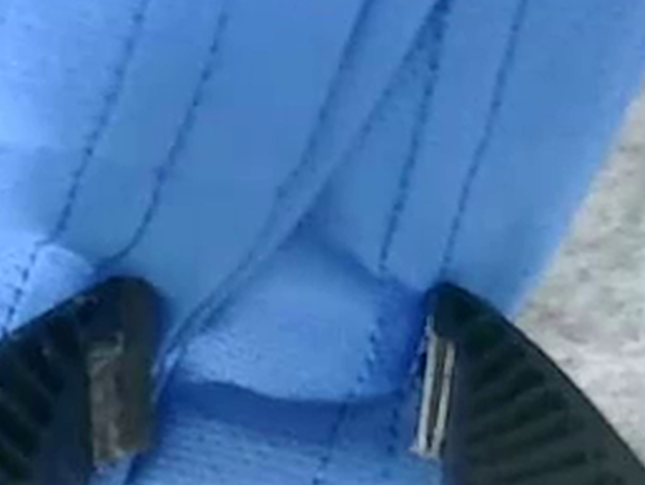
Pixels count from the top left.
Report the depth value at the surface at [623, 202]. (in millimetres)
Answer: Approximately 101 millimetres
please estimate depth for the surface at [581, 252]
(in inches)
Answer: Approximately 4.1 inches
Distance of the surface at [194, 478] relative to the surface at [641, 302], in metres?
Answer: Approximately 0.047 metres
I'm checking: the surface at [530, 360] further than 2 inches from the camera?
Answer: Yes
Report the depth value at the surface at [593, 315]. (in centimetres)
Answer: Approximately 10.8 centimetres
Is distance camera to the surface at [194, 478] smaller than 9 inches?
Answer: Yes
